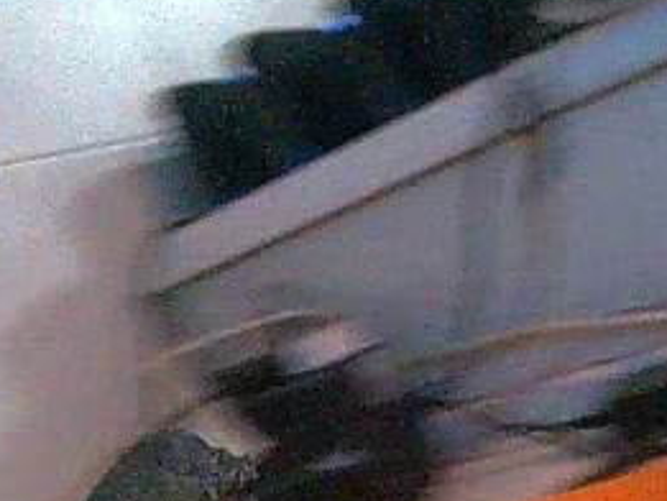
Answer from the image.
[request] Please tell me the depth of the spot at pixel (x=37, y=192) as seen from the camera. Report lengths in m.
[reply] Maybe 0.804 meters.
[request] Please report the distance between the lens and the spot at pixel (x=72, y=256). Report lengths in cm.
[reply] 80.6 centimeters, roughly.
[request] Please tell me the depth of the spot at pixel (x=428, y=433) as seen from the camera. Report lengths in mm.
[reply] The camera is 672 millimeters from the spot at pixel (x=428, y=433).
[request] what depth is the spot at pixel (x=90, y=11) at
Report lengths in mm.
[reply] I'd say 903 millimeters.
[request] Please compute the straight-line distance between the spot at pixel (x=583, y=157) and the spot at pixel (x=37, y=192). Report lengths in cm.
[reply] Looks like 41.2 centimeters.
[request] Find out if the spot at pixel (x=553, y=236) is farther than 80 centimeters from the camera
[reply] no
